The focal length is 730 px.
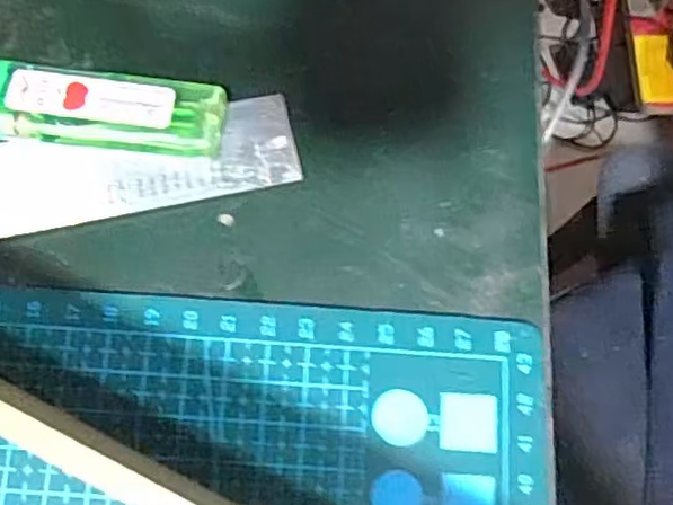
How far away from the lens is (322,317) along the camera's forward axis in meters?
0.186

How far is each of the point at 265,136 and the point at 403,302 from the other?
0.059 m

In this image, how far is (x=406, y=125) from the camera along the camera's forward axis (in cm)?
20.8

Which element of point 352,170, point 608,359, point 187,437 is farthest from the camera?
point 608,359

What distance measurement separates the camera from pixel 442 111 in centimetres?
21.0

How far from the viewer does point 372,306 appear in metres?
0.190

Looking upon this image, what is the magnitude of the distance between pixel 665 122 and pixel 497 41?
0.923 m

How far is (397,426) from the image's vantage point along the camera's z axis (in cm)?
17.9

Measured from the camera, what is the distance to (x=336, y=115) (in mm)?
207

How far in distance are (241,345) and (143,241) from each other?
39 millimetres

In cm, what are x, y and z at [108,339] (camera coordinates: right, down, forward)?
(-5.7, 2.2, 18.0)

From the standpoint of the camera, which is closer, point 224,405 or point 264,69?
point 224,405

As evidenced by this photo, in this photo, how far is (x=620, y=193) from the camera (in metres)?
0.551

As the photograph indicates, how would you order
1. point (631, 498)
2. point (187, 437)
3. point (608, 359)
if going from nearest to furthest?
point (187, 437), point (631, 498), point (608, 359)

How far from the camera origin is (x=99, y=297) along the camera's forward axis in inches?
7.23

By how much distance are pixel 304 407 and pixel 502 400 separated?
49mm

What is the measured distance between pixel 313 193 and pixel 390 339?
4.5cm

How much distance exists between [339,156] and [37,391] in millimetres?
99

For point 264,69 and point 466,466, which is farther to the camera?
point 264,69

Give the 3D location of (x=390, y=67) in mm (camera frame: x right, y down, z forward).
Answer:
(15, -53, 214)

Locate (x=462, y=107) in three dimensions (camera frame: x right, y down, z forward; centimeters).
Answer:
(3.5, -4.1, 21.1)

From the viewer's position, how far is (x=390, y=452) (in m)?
0.177

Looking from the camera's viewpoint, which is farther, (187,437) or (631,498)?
(631,498)
